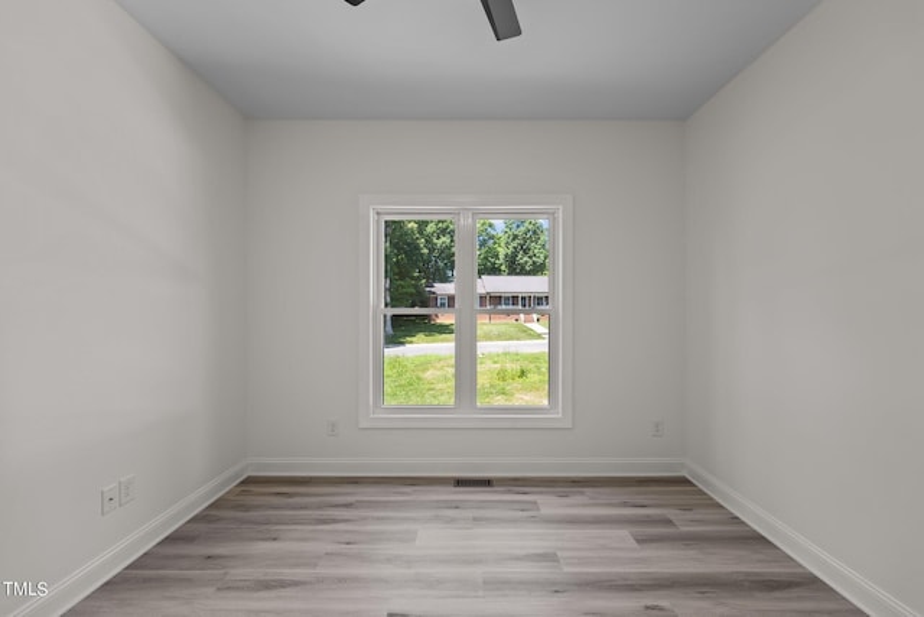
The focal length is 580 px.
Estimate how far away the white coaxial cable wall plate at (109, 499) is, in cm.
257.0
